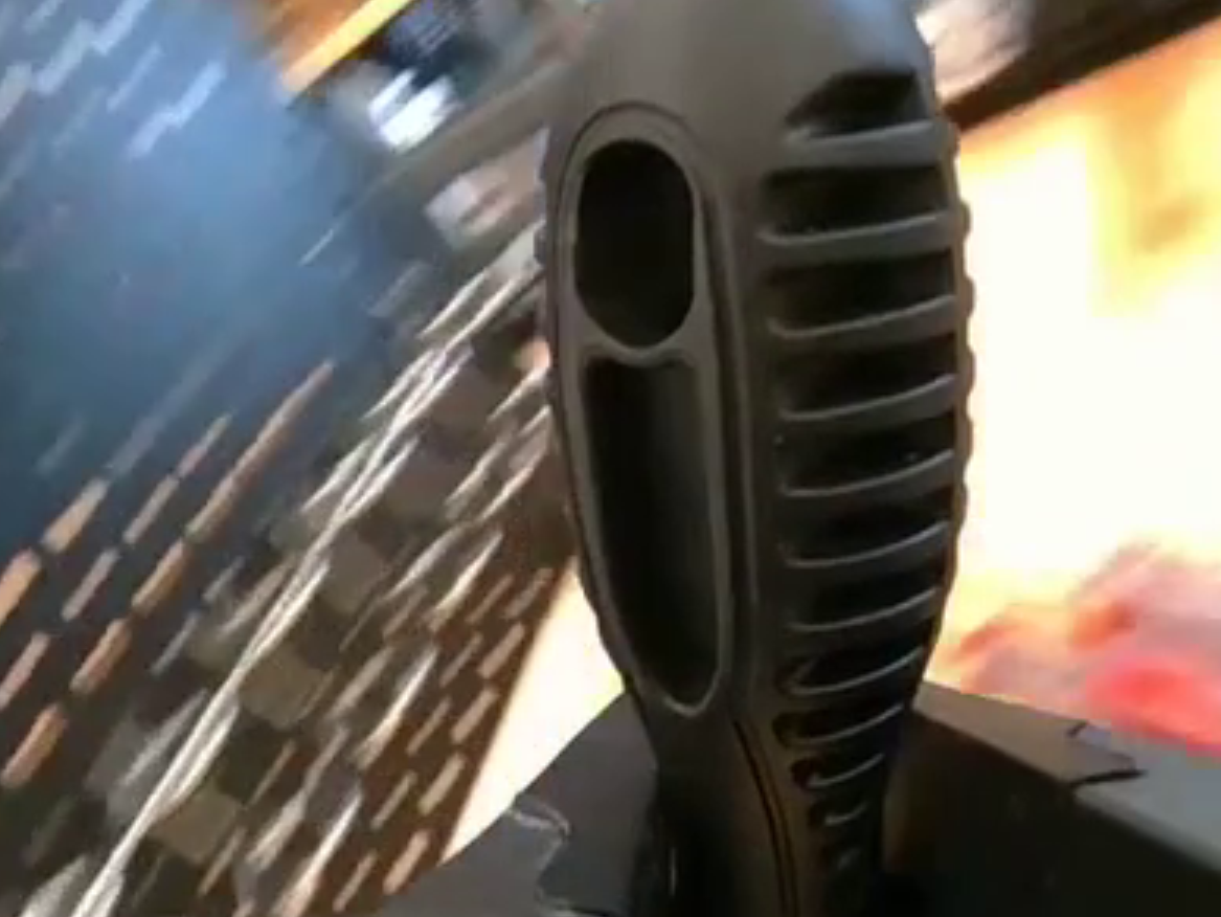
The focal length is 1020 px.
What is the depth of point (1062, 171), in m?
0.42
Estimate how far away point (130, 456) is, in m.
0.26
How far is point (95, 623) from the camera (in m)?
0.24
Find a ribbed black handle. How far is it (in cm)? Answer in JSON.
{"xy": [758, 293], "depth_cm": 6.1}
